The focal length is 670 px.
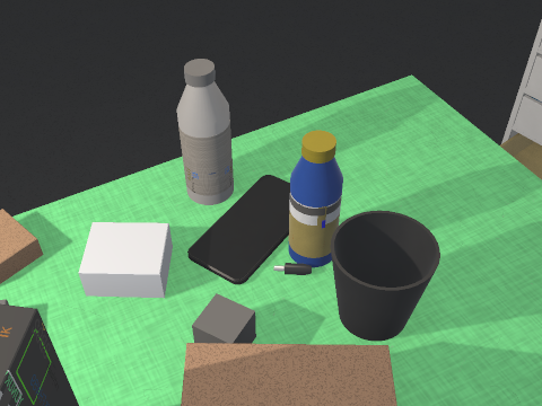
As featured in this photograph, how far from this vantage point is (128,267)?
2.097ft

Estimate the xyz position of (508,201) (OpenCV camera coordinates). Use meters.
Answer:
(0.254, -0.001, 0.756)

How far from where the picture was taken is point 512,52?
255.5cm

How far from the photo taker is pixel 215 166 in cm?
71.6

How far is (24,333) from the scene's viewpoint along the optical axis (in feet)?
1.270

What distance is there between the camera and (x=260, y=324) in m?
0.639

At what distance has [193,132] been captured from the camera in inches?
26.88

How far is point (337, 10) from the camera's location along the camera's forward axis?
2794 mm

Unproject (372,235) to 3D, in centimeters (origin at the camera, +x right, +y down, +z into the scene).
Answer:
(9.2, 3.0, 62.8)

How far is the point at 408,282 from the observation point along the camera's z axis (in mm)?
636

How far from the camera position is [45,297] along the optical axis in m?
0.661
